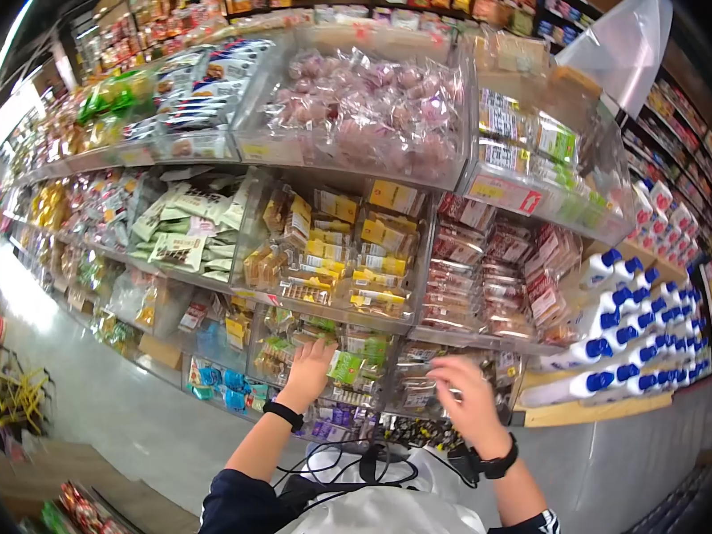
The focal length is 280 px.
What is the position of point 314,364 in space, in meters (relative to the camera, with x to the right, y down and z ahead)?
(-0.075, 0.176, 0.469)

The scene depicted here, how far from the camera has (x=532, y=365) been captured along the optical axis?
0.531m

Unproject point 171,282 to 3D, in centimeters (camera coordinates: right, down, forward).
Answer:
(-52.0, 4.0, 64.6)

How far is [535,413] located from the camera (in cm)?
50.0

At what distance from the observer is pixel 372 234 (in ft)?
1.651

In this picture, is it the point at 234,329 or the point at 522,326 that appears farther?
the point at 234,329

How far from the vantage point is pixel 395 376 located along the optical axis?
0.556 m

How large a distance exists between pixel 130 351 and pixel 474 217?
3.880 feet

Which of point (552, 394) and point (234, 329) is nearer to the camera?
point (552, 394)

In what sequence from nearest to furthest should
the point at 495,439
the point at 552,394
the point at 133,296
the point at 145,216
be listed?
the point at 495,439, the point at 552,394, the point at 145,216, the point at 133,296

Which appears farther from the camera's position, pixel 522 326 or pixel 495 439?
pixel 522 326

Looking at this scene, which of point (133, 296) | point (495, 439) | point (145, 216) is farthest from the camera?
point (133, 296)

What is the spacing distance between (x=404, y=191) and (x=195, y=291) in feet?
2.261

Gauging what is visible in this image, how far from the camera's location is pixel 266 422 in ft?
1.167

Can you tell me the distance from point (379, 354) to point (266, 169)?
0.438m

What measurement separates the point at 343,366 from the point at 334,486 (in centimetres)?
24.4

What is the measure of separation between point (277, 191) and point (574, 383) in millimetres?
678

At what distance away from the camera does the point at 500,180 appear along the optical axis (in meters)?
0.287

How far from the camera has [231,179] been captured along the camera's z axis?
51.6cm

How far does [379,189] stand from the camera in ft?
1.530

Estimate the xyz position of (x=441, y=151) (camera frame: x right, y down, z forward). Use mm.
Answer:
(97, -132, 282)

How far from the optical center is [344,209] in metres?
0.524

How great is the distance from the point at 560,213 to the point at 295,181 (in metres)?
0.502
